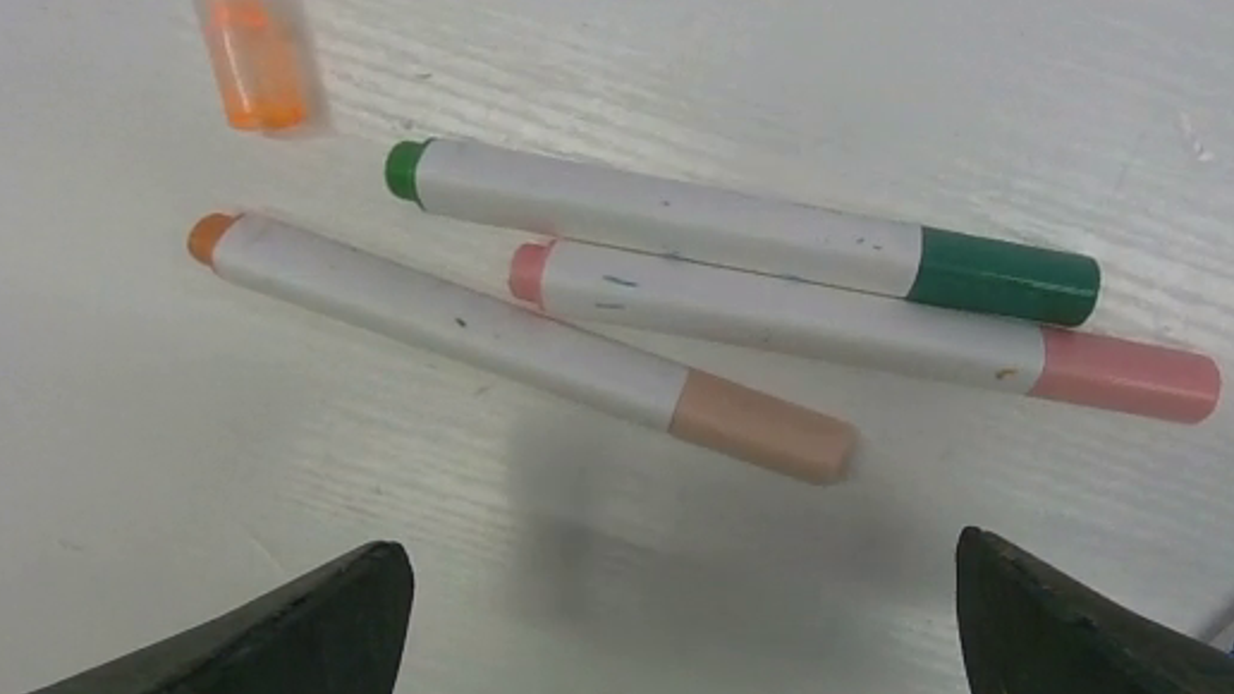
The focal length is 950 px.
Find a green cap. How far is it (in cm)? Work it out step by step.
Location: (981, 274)
Edge pixels: (920, 264), (1096, 296)
Apparent size = √((1096 − 920)² + (296 − 264)²) = 179 px
Physical size ≈ 3.0 cm
Distance = focal length × physical size / apparent size = 950 × 3.0 / 179 = 15.9 cm
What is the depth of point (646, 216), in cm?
16.3
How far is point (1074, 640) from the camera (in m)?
0.099
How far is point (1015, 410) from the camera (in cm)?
17.3
